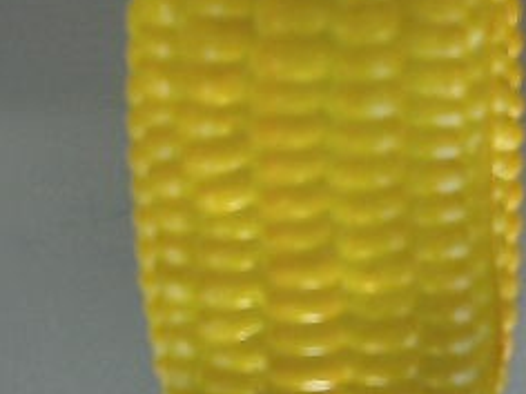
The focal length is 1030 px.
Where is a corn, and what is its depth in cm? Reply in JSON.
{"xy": [326, 43], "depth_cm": 11.8}
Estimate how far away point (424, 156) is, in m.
0.121
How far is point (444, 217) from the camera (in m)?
0.123
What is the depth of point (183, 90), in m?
0.123
